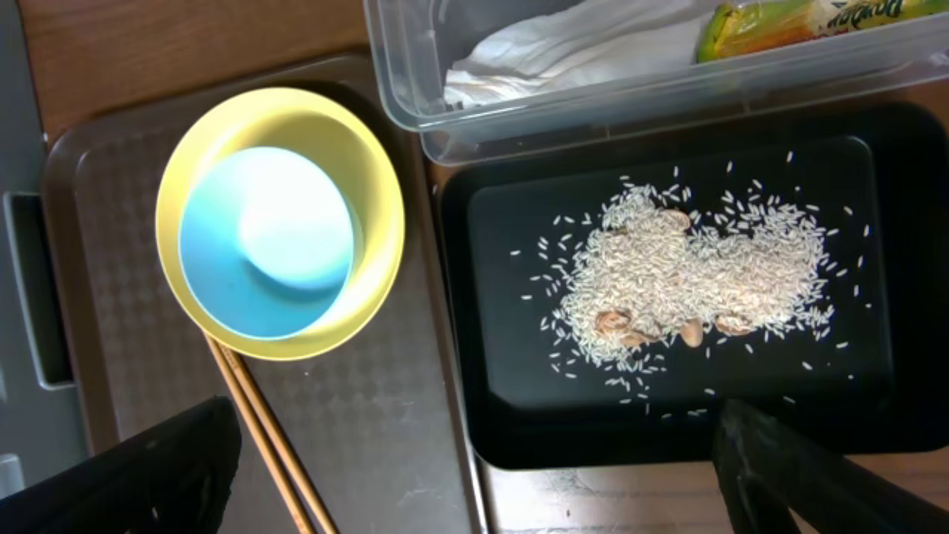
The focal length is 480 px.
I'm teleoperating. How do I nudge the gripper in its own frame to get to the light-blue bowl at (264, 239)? Left: 5.9 inches; down: 2.2 inches; forward: 9.9 inches.
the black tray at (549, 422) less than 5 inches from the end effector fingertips Nope.
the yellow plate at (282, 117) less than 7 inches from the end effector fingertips Nope.
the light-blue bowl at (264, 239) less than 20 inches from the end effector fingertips Yep.
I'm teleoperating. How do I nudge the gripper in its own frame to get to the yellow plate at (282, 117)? Left: 5.3 inches; up: 1.0 inches; forward: 10.8 inches.
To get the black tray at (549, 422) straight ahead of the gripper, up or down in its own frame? Down.
